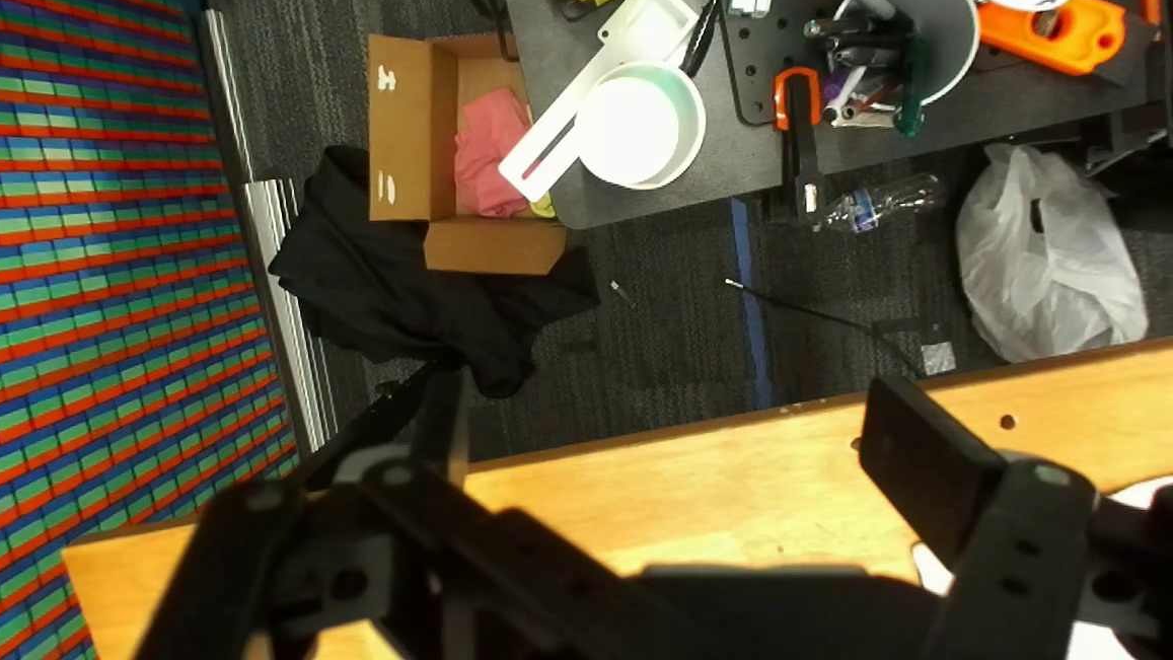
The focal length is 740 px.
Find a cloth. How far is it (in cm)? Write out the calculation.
Position in the image: (390, 308)
Opposite edges: (294, 222), (537, 332)
Size in the image = sqrt((537 - 294)**2 + (332 - 222)**2) = 267 px
Real size ~ 48.4 cm
Distance from the camera = focal length * real size / size in the image = 740 * 48.4 / 267 = 134.1 cm
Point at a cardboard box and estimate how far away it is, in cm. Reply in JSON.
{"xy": [431, 75], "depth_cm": 118.0}
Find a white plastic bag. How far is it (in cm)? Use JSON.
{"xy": [1053, 288], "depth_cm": 110.3}
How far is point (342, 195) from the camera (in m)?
1.323
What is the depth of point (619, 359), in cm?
142.4
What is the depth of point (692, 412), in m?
1.414
